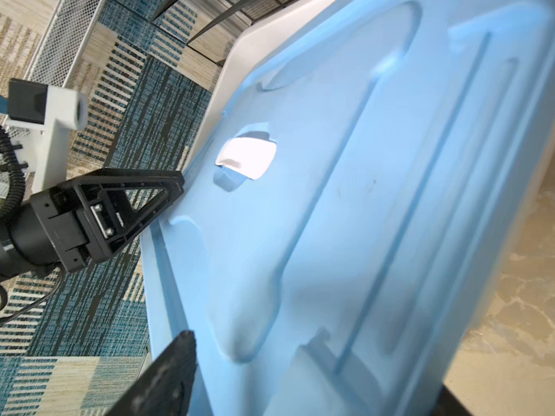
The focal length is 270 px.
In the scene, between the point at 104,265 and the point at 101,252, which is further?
the point at 104,265

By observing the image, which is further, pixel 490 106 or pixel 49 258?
pixel 49 258

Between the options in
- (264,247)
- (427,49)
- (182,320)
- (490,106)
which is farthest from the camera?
(182,320)

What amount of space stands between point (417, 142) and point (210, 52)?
0.70 metres

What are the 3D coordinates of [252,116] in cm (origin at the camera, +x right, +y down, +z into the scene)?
(-2.1, -7.4, 23.2)

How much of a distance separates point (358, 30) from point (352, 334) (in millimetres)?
145

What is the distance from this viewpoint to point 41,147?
0.23 metres

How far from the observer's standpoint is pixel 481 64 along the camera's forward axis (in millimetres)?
76

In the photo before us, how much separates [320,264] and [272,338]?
0.04m

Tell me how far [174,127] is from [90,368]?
0.59 m

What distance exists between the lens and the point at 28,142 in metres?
0.23

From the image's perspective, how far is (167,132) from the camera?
660 mm

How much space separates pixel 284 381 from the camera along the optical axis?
8.9 centimetres

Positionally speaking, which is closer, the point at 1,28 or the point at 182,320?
the point at 182,320

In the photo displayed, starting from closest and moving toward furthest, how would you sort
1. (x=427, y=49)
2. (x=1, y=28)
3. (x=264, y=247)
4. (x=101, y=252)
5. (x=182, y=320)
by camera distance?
(x=427, y=49), (x=264, y=247), (x=182, y=320), (x=101, y=252), (x=1, y=28)

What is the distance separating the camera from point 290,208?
131 mm

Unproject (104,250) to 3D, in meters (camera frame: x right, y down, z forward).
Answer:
(-0.142, 0.032, 0.233)

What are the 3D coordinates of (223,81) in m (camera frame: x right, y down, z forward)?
(-0.069, -0.153, 0.348)

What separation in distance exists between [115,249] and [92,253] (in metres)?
0.02

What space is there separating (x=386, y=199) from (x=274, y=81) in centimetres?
17.7

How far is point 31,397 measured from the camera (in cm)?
66.0

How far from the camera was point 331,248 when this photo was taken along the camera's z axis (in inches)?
4.08

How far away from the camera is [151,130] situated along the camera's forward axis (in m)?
0.64
